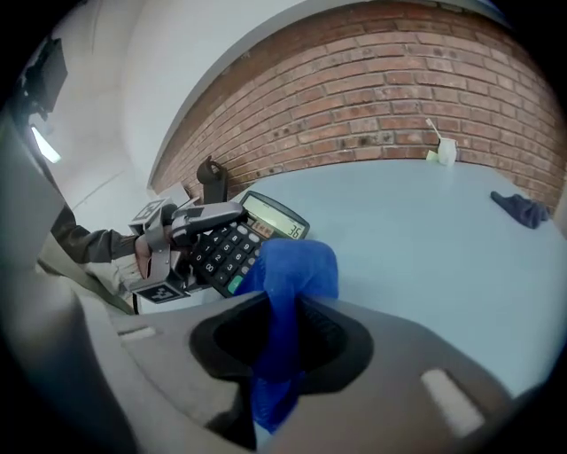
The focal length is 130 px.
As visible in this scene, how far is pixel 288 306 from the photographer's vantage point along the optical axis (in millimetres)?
96

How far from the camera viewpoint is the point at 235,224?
19.0cm

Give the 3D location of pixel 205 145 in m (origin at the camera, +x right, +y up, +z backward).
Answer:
(-0.632, 0.636, -0.878)

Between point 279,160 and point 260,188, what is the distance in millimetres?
217

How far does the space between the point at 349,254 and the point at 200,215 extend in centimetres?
22.6

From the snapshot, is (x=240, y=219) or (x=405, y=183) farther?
(x=405, y=183)

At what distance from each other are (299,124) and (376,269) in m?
0.656

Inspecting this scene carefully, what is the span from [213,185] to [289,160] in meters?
0.579

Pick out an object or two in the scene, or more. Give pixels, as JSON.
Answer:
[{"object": "rough red brick wall", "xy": [400, 90]}]

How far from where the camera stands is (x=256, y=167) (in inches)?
31.52

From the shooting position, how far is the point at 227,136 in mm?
743

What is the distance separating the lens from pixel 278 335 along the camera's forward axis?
0.089 metres

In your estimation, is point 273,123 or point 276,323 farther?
point 273,123

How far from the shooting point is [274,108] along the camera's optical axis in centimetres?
53.0

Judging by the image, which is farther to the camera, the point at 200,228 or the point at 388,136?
the point at 388,136

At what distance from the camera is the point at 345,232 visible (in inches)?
9.09

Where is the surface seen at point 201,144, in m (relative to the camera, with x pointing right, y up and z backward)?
(-0.675, 0.657, -0.886)

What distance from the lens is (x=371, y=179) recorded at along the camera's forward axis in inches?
14.13
